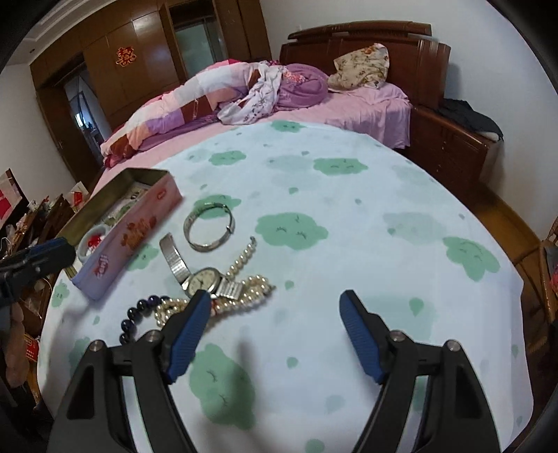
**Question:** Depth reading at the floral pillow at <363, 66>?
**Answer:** 0.946 meters.

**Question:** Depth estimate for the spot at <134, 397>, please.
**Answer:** 0.111 meters.

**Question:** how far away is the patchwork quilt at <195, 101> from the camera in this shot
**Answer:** 0.887 meters.

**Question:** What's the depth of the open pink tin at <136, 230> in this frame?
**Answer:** 0.228 meters.

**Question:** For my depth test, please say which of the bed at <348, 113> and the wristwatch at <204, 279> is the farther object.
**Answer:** The bed.

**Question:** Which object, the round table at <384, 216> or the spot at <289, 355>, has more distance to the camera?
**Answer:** The round table at <384, 216>.

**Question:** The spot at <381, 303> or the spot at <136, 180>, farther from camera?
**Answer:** The spot at <136, 180>.

